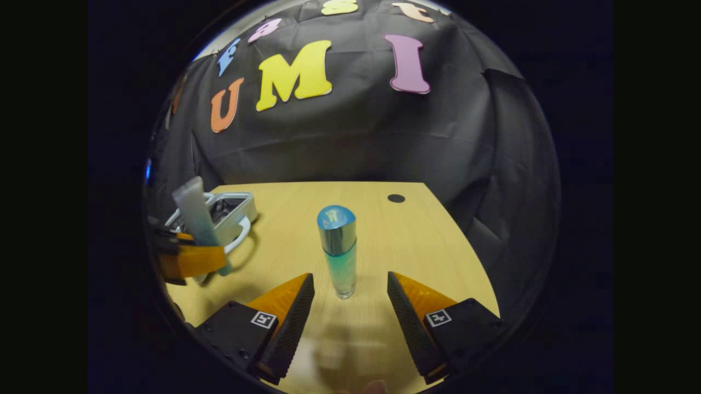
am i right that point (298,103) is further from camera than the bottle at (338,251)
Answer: Yes
